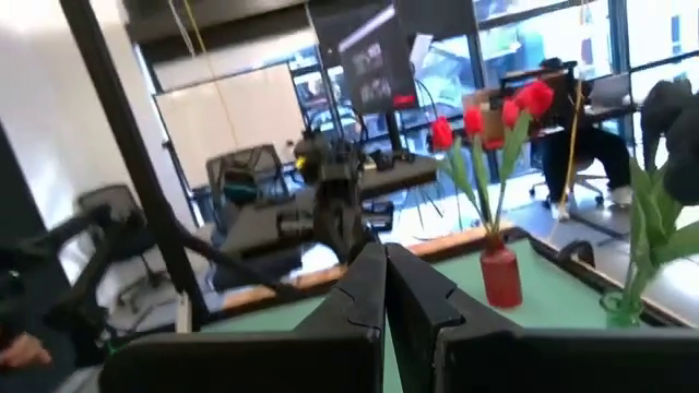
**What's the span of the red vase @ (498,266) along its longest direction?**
11.6 cm

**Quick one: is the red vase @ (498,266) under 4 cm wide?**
no

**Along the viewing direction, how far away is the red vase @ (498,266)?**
57.6 cm

